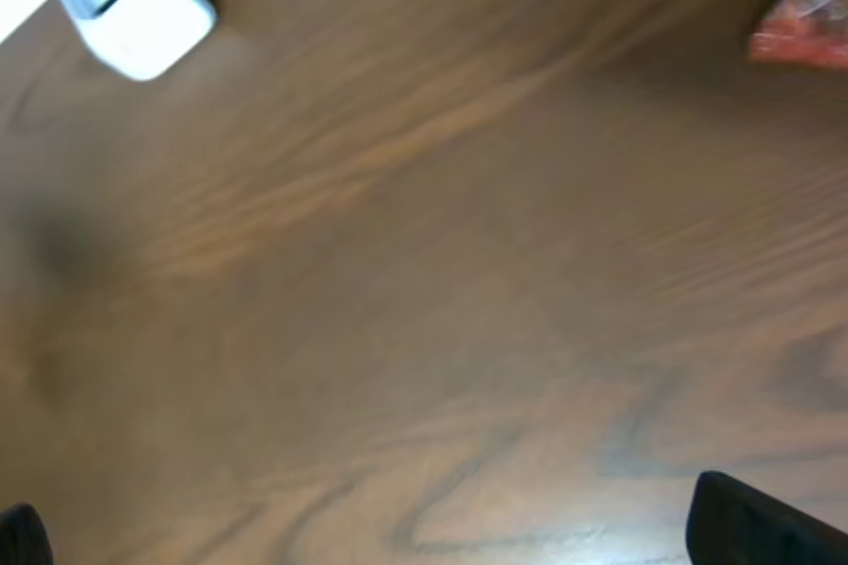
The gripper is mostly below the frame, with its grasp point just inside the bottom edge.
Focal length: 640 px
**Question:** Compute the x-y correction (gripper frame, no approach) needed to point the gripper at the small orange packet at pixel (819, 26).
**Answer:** 220 millimetres to the right / 68 millimetres up

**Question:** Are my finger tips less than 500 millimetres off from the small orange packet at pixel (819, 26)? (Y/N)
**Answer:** Y

